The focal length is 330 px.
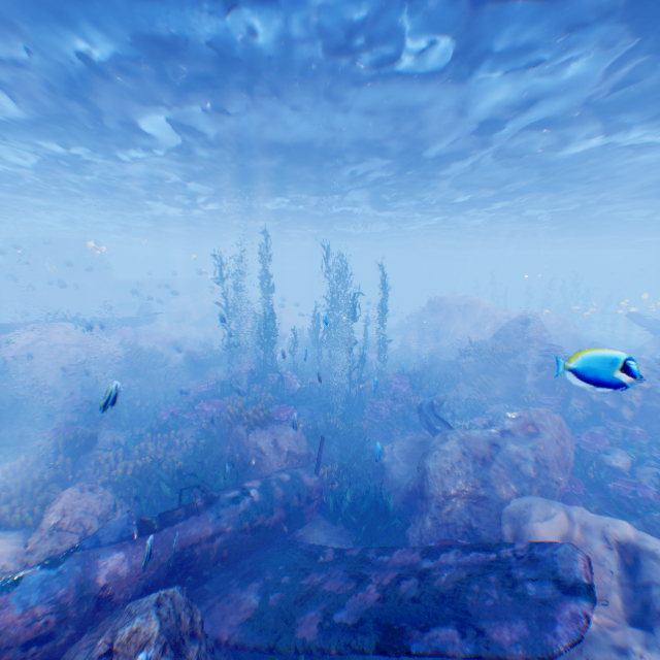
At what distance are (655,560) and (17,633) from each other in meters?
9.39

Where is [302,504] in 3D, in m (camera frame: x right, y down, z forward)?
(-0.69, 4.41, 8.33)

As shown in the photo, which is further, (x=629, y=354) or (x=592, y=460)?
(x=629, y=354)

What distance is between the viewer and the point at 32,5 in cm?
815

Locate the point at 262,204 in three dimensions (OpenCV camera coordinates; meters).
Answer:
(-5.71, -10.59, 27.89)

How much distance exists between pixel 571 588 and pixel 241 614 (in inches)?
184

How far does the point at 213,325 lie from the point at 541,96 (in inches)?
1221

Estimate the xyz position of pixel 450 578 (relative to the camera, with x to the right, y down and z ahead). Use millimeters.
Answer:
(1712, 3535, 4703)

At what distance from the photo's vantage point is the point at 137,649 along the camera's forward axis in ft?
11.3

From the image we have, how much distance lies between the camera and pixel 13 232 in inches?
1821

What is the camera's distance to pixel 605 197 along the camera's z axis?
24047mm

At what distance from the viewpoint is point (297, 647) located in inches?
172

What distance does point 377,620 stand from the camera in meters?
4.35

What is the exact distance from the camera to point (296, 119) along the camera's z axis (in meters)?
13.5

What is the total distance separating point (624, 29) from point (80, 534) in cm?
1737

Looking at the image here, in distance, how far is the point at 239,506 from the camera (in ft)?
23.2

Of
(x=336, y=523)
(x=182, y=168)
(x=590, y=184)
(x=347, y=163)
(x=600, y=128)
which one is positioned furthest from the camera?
(x=590, y=184)

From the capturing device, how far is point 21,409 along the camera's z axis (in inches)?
558

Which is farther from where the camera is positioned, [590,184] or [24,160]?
[590,184]

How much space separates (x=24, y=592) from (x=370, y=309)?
5756cm

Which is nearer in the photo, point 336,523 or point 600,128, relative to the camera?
point 336,523

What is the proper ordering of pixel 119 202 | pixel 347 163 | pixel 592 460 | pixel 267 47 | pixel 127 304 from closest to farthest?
1. pixel 267 47
2. pixel 592 460
3. pixel 347 163
4. pixel 119 202
5. pixel 127 304

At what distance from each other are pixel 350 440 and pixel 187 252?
6864 cm
